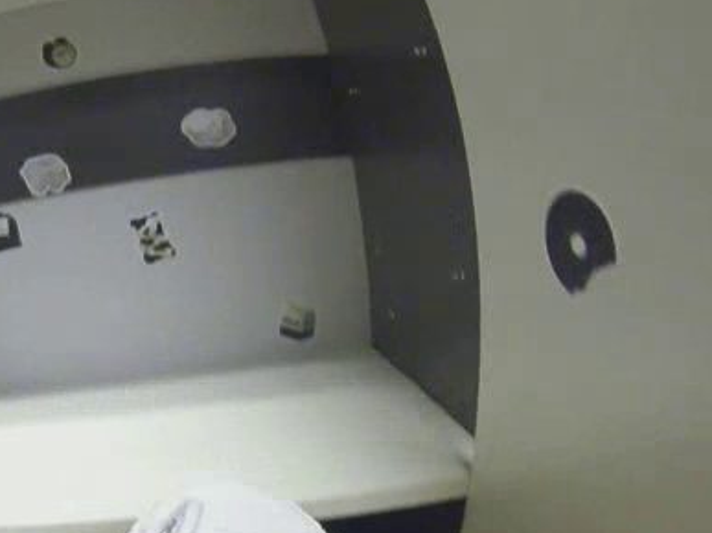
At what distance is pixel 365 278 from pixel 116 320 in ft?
0.809

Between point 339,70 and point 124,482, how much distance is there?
0.444 metres

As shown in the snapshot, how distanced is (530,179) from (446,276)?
140 mm

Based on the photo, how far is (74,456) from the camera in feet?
1.158

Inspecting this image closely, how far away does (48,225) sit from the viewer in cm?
49.2

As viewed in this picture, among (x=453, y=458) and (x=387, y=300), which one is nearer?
(x=453, y=458)

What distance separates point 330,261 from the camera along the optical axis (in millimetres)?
578

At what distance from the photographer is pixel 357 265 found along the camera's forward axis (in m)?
0.587

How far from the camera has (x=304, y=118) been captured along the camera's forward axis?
0.555 meters

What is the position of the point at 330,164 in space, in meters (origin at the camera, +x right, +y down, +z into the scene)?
(-0.019, -0.110, 0.568)

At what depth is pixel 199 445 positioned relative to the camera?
381mm

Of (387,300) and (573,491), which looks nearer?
(573,491)

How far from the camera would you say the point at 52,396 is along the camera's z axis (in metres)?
0.477

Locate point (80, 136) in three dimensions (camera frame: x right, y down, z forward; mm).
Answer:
(-239, -144, 494)

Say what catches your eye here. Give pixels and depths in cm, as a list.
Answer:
- shoe cabinet (96, 164): 50.1 cm

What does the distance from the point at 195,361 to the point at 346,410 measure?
17.4cm

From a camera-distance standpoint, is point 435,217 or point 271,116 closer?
point 435,217

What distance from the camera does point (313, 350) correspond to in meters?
0.581
